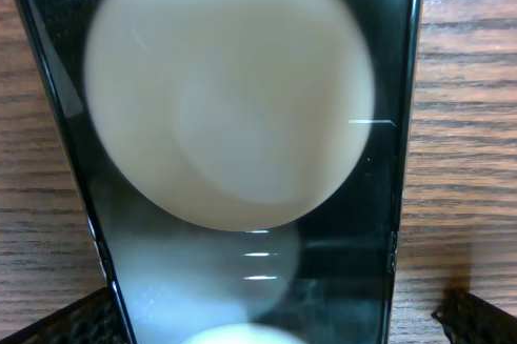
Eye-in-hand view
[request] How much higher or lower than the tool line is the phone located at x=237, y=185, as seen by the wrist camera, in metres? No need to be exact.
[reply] Up: 0.04 m.
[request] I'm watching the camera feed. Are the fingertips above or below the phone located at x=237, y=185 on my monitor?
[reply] Below.
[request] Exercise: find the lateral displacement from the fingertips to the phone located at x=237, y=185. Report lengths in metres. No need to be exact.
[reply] Left: 0.01 m.
